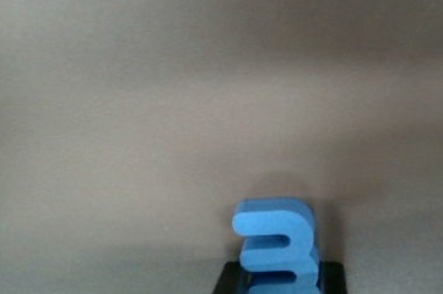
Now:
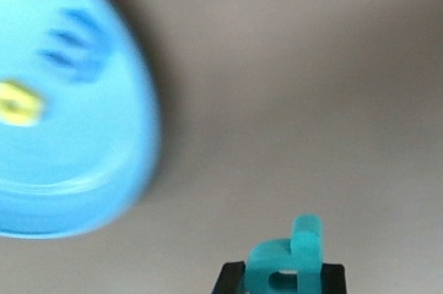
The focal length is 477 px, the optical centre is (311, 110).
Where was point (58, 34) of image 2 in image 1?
out of view
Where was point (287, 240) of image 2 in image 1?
moved
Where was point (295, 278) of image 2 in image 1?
moved
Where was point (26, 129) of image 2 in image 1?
out of view
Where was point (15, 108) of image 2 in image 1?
out of view
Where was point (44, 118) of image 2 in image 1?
out of view
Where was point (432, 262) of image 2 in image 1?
out of view
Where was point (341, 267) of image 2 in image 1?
on the gripper
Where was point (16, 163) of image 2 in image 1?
out of view
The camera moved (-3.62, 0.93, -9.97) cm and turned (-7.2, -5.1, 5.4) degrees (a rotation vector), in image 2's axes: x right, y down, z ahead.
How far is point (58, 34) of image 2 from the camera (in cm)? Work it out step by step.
Same point in image 1: out of view, so can't triangulate
Depth by eye ≈ 23.7 cm
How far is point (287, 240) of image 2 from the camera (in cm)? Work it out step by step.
Same point in image 1: it moved, so can't triangulate
Depth by eye ≈ 15.6 cm
